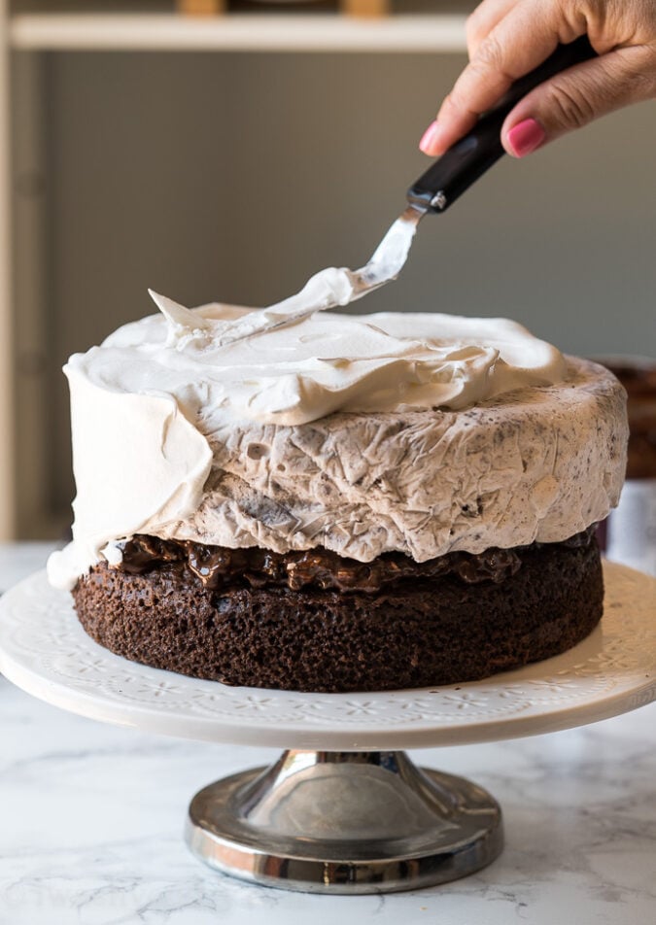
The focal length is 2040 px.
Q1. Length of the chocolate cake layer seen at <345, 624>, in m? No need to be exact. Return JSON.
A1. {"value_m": 0.20}

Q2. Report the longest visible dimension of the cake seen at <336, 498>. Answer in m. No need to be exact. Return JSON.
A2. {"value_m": 0.21}

